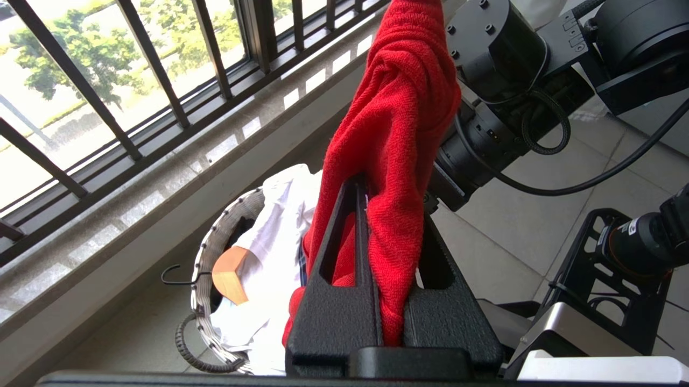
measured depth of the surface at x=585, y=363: 39.9 cm
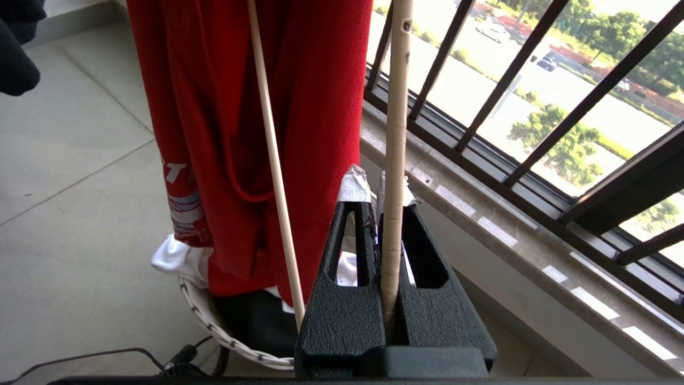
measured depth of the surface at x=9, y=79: 45.3 cm
